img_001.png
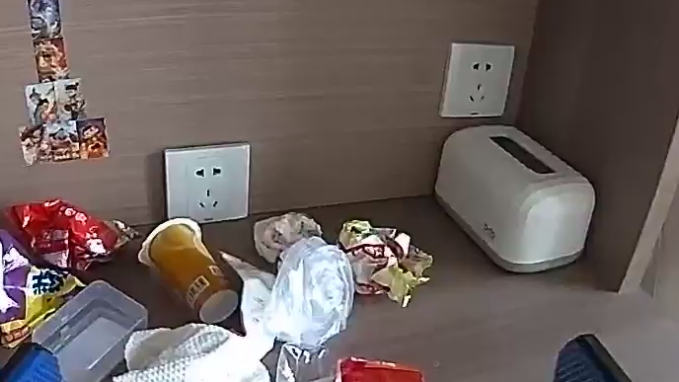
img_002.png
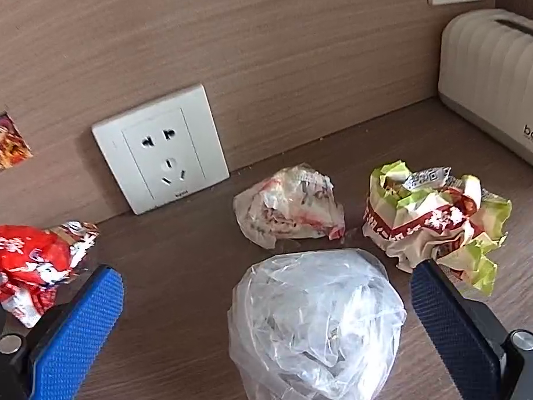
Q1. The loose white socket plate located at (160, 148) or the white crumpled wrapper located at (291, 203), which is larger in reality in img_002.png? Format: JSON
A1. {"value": "loose white socket plate"}

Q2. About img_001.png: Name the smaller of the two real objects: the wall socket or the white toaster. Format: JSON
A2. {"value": "wall socket"}

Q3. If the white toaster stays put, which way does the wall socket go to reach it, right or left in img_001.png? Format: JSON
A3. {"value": "right"}

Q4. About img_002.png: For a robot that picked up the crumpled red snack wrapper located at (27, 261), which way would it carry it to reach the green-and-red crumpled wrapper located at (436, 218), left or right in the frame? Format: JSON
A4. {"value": "right"}

